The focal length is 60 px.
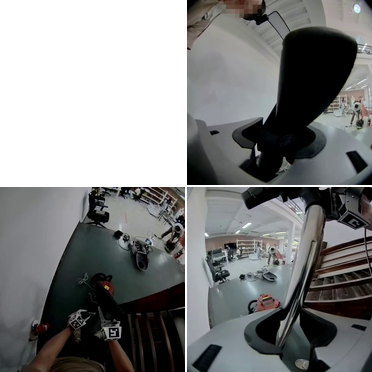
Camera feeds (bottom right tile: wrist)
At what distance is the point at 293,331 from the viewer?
68.5 centimetres

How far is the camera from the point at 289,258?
11.599 ft

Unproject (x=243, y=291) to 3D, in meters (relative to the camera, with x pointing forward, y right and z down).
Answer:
(1.330, -0.832, 0.270)

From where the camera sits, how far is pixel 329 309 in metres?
0.667

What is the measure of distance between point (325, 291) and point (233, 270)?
414.5 cm

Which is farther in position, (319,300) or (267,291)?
(267,291)

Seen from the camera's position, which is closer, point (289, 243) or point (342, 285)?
point (342, 285)

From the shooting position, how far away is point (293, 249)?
394.5 cm

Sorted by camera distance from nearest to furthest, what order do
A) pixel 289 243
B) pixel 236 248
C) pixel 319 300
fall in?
pixel 319 300 < pixel 289 243 < pixel 236 248

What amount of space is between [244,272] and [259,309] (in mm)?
2828

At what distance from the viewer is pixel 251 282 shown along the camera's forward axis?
1.701m

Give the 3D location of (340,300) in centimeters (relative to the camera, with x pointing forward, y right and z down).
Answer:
(54.1, 77.7, 28.2)

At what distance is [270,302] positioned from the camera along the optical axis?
1.974 feet

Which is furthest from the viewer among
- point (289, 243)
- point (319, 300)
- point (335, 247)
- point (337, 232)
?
point (289, 243)

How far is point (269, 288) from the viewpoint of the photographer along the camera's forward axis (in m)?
1.508

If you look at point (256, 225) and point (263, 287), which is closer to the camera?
point (263, 287)

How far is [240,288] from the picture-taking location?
1425 mm

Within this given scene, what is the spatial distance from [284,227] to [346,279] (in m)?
4.963

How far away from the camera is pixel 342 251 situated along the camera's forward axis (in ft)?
3.381

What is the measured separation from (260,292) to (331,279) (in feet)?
6.537

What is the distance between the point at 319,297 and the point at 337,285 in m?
0.477

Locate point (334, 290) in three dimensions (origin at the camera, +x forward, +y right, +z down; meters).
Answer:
(0.895, 1.048, 0.225)

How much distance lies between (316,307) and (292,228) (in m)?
3.734
